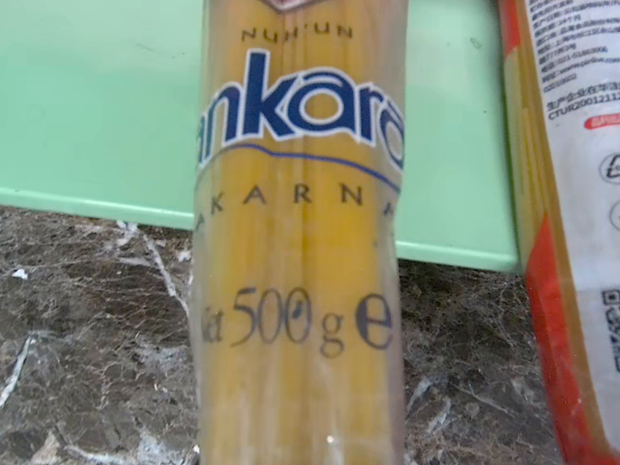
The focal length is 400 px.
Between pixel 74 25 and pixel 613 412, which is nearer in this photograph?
pixel 613 412

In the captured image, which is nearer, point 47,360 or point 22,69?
point 22,69

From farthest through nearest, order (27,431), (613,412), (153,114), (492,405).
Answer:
(492,405) → (27,431) → (153,114) → (613,412)

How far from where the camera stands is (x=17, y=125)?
0.141 m

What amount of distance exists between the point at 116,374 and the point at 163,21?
0.179m

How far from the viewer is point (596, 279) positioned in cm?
12.3

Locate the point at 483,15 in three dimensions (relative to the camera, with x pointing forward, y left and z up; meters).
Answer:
(0.203, -0.084, 0.099)

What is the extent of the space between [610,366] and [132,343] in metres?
0.227

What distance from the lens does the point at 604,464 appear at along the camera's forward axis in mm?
107

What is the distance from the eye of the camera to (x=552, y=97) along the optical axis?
15.3 cm

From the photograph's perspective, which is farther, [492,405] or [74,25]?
[492,405]

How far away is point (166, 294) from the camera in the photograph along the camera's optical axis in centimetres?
25.0

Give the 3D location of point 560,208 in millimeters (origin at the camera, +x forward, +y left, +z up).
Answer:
(137, -82, 7)

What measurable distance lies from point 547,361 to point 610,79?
0.093m

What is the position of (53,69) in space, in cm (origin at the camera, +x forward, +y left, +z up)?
(15.4, 10.1, 6.0)

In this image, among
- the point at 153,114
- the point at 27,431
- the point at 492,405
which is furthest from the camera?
the point at 492,405

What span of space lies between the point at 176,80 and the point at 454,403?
228mm

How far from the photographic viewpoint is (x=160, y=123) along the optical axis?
0.150 metres

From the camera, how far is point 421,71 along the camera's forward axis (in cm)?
18.2

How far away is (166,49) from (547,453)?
29.1 centimetres

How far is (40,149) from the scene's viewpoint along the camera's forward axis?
0.138 meters

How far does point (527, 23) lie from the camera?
17.3 centimetres

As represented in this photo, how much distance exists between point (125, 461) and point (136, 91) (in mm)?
179
